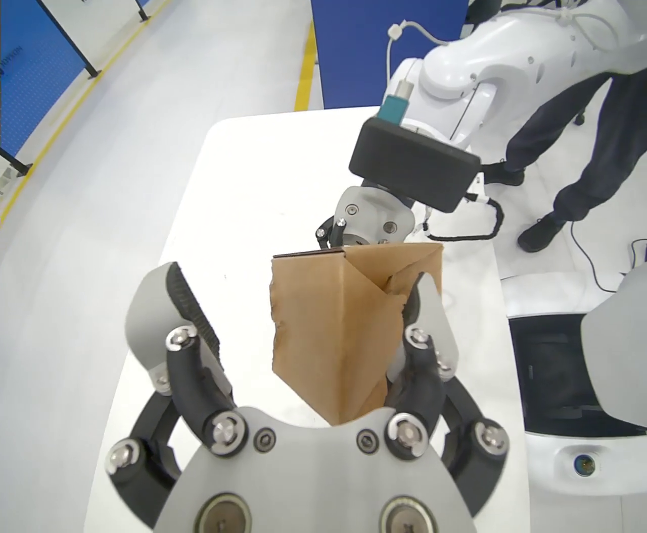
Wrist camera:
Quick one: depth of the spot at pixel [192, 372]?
0.07 m
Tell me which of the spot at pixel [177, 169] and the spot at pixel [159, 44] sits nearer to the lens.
the spot at pixel [177, 169]
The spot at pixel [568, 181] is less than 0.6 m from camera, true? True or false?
false
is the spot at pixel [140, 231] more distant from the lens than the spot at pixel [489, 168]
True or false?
true
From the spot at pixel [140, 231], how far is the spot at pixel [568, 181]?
2.32 m
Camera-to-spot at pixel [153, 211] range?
1.43 m
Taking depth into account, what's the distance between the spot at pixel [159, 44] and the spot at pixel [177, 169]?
2.06 m
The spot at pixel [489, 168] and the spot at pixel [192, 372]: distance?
1.51 m
